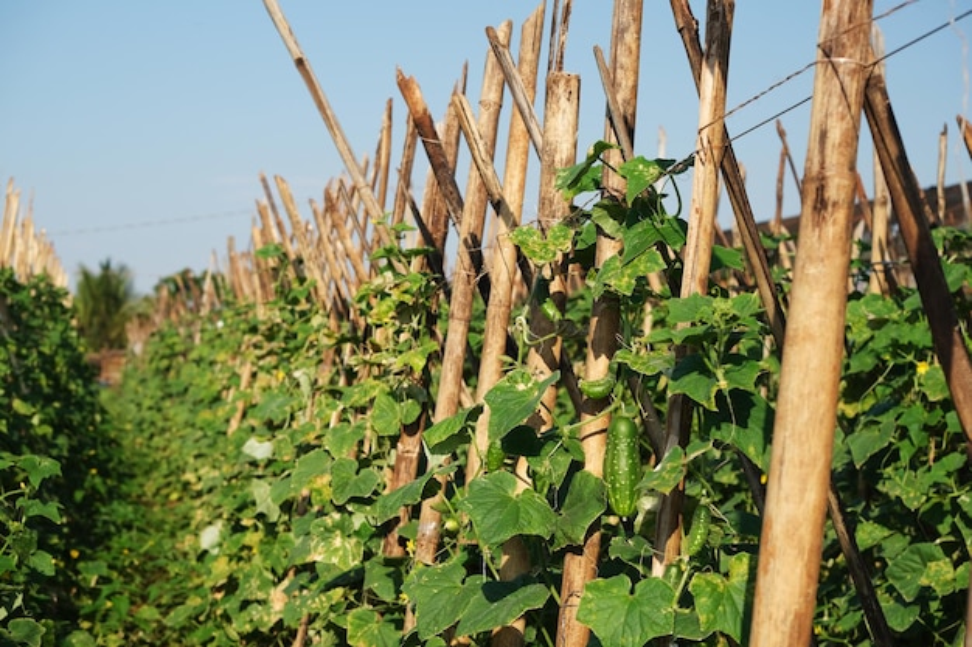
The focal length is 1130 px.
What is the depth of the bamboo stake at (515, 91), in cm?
283.4
